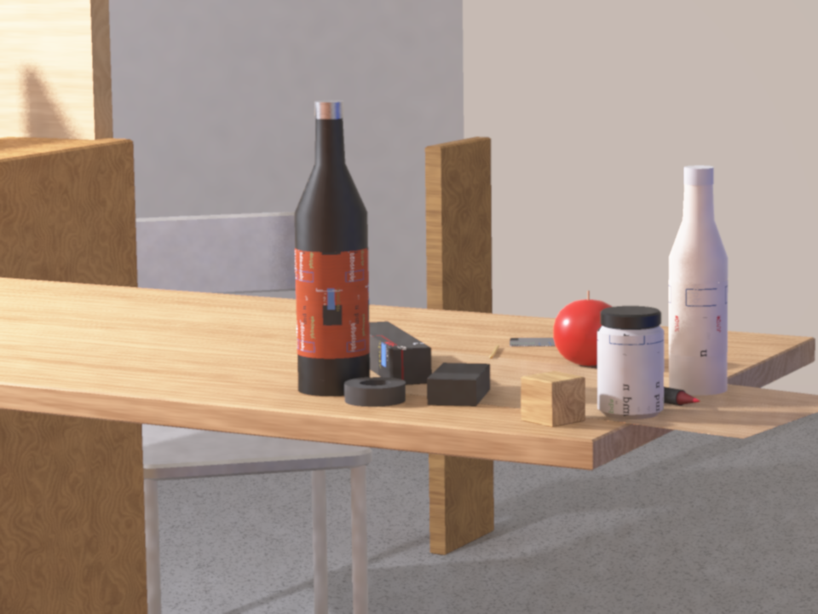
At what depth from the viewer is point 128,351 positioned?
9.480 feet

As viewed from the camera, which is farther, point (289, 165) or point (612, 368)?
point (289, 165)

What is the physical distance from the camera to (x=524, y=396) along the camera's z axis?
2471 millimetres

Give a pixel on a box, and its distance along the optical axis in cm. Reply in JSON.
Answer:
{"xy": [399, 354], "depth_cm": 265.8}

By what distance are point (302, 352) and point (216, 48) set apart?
4253mm

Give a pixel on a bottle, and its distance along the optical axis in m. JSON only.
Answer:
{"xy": [698, 293], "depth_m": 2.575}

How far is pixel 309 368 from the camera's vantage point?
2615mm

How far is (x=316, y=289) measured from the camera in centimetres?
259.6

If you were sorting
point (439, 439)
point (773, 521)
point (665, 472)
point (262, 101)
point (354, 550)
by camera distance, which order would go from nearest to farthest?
point (439, 439) → point (354, 550) → point (773, 521) → point (665, 472) → point (262, 101)

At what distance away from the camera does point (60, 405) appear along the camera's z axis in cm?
267.9

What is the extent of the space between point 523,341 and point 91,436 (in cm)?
123.0

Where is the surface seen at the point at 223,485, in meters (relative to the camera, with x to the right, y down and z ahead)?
(-0.464, 0.447, 6.350)

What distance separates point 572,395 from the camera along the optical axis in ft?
8.060

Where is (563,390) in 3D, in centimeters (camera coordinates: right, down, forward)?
(14.9, 8.1, 244.9)

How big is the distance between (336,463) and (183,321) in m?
1.509

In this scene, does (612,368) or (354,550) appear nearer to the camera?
(612,368)

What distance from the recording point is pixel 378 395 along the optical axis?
255.4cm

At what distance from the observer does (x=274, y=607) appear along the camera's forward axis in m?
5.249

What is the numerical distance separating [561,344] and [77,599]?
57.16 inches
